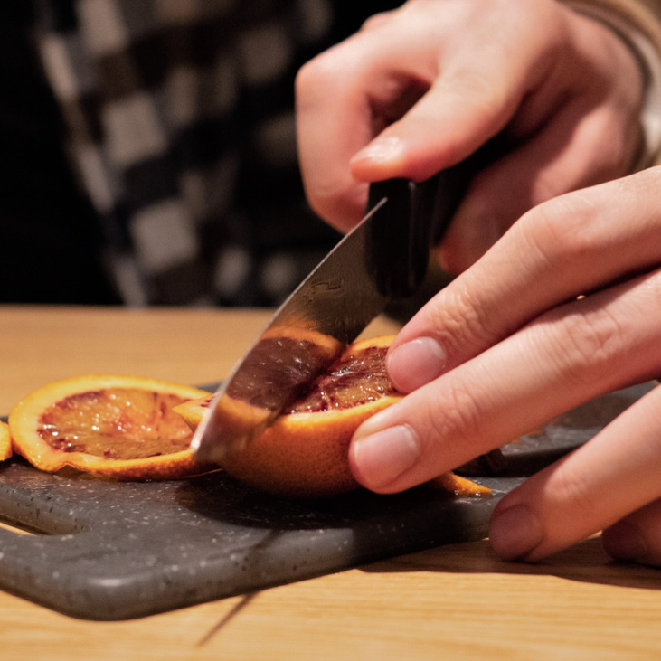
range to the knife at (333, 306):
43 centimetres
